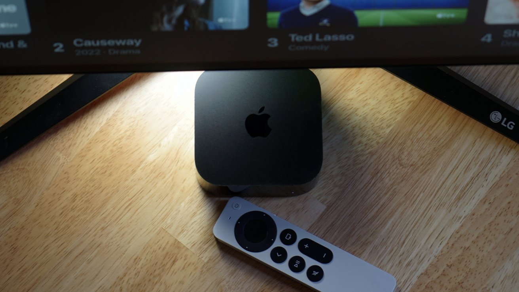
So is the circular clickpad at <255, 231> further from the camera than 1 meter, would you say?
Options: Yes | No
No

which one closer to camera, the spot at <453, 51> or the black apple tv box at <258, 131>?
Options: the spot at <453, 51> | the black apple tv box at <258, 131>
the spot at <453, 51>

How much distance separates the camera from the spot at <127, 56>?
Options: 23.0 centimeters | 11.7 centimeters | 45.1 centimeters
45.1 centimeters

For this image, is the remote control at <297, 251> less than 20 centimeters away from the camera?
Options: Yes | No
No

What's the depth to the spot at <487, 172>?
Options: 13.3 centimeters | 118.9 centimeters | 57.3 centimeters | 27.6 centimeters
57.3 centimeters

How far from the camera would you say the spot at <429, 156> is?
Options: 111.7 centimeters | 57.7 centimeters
57.7 centimeters

